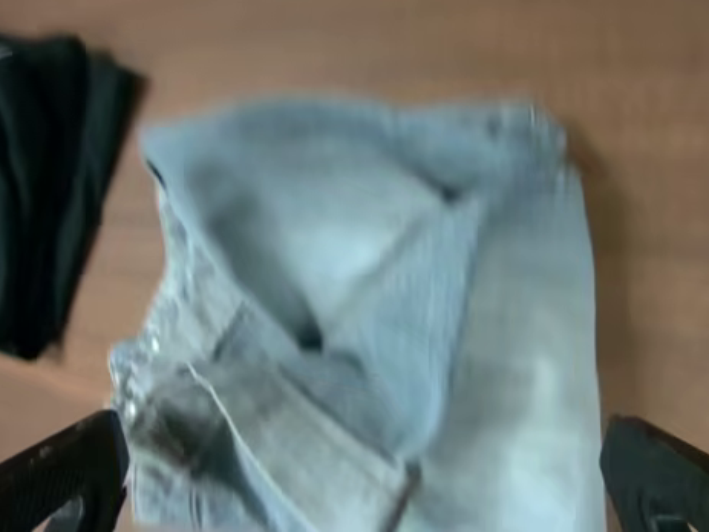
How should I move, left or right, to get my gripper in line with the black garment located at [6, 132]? left
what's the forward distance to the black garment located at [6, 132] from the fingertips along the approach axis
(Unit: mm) about 303 millimetres
